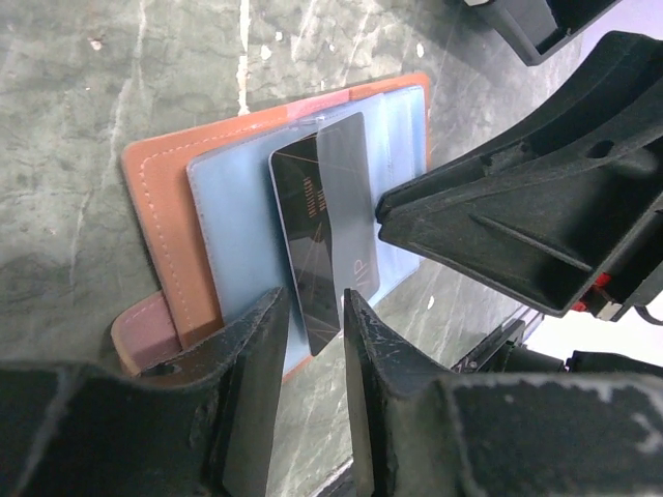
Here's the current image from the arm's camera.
**Question:** Give me the range from the camera to the spot at pixel (132,373). (in cm) Tell me briefly.
**Answer:** I'd estimate 11.3 cm.

**Question:** Quick one: how much further out is the spot at pixel (190,331) than the spot at pixel (57,37), in cm? Tell me briefly.
**Answer:** The gap is 3.8 cm.

**Question:** is the spot at pixel (20,276) nearer to camera compared to the spot at pixel (647,210)
**Answer:** yes

**Question:** Is the spot at pixel (341,117) less than 10 cm out from the lens?
**Answer:** no

**Question:** Has the spot at pixel (432,213) got more than 30 cm of space between it and the camera?
**Answer:** no

